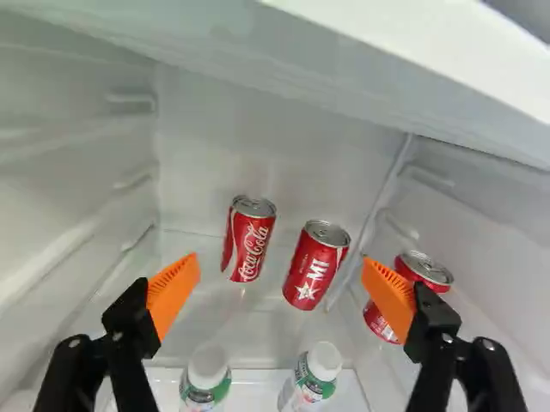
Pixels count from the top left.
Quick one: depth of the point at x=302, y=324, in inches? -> Somewhere near 16.7 in.
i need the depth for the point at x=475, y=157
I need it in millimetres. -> 233 mm.
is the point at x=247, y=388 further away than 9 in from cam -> yes
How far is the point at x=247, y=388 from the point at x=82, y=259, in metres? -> 0.290 m
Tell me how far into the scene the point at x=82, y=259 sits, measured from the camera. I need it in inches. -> Depth: 7.1 in.
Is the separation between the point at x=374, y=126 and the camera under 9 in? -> no
